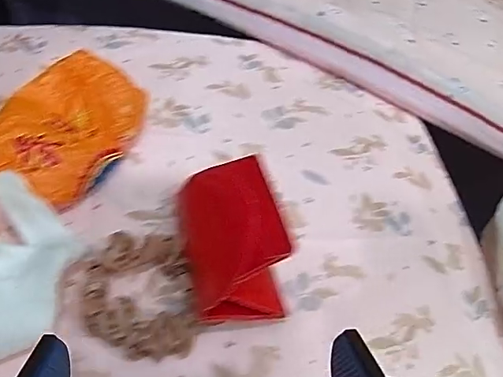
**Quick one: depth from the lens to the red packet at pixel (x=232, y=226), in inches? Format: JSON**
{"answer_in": 9.7}

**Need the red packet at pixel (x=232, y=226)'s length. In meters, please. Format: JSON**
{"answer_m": 0.090}

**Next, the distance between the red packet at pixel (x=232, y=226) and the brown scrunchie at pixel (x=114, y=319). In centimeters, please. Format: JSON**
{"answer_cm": 7.6}

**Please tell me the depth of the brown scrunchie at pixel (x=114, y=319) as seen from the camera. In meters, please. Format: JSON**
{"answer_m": 0.237}

